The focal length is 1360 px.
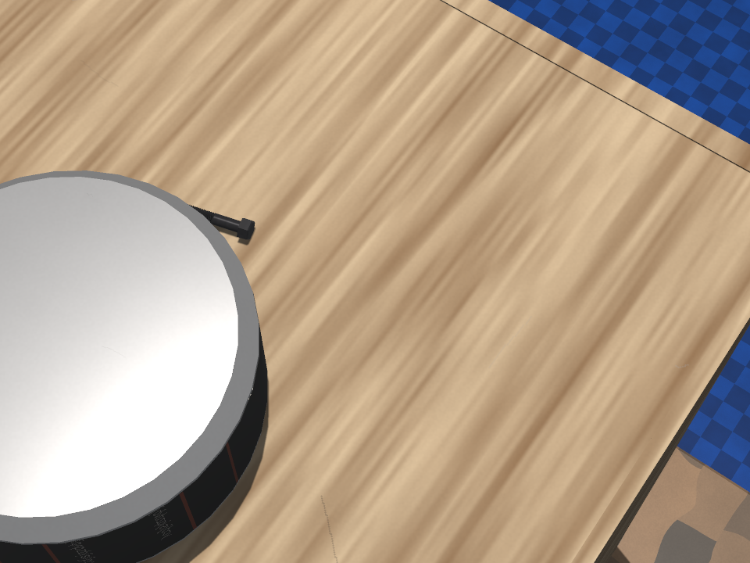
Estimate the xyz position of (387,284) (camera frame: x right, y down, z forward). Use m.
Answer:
(0.003, 0.001, 0.326)

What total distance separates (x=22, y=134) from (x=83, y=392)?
0.315 ft

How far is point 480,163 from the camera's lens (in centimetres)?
34.1

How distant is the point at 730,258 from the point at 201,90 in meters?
0.140

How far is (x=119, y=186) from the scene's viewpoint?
0.297 m

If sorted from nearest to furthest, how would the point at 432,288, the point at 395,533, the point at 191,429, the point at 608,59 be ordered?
the point at 191,429 → the point at 395,533 → the point at 432,288 → the point at 608,59

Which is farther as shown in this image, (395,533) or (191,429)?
(395,533)

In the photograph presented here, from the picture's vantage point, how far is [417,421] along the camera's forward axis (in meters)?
0.311

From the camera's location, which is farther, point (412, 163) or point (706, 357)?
point (412, 163)

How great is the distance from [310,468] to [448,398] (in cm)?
3.6

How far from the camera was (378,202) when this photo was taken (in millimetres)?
336

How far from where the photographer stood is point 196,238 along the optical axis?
29.2cm

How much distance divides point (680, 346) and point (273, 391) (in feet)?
0.315

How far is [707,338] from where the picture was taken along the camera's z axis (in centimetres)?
32.0

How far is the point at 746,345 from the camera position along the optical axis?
1.492m

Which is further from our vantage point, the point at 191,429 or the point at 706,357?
the point at 706,357

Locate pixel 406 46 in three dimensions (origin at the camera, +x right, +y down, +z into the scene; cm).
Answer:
(0.8, -6.2, 35.7)

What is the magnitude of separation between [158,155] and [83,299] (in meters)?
0.067

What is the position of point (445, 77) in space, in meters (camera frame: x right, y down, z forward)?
(0.018, -0.053, 0.353)

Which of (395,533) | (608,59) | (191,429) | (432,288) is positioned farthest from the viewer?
(608,59)

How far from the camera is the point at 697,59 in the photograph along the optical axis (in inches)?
65.45

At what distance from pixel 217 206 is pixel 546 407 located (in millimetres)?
94

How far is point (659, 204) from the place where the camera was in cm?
33.6
